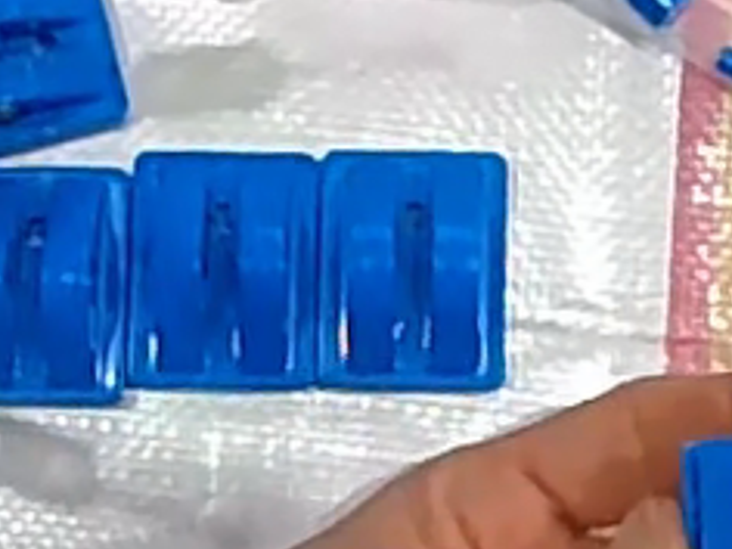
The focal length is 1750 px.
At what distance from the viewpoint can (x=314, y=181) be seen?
0.322 m

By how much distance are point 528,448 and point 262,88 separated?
9.3cm

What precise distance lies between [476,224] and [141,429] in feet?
0.236

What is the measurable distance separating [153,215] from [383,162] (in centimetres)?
4.3

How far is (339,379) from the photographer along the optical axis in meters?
0.318

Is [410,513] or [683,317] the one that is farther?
[683,317]

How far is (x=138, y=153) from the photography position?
32.5cm

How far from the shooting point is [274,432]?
1.055 feet

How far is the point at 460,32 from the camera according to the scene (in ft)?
1.095

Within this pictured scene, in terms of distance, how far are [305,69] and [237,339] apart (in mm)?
54

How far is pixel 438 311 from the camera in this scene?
0.317 m

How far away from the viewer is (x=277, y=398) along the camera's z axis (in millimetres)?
323

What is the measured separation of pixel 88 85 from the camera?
12.87 inches

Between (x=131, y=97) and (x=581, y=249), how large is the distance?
0.089m

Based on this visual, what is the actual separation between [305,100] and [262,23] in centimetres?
1.7

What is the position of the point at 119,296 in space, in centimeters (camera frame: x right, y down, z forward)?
(-4.5, 0.4, 31.9)

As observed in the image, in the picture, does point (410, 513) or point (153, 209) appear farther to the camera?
point (153, 209)

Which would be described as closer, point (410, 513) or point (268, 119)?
point (410, 513)

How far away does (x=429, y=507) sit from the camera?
0.281 metres

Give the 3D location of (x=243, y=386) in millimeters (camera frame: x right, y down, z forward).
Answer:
(-22, 20, 320)

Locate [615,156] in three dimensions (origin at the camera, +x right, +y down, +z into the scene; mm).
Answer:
(47, -22, 330)
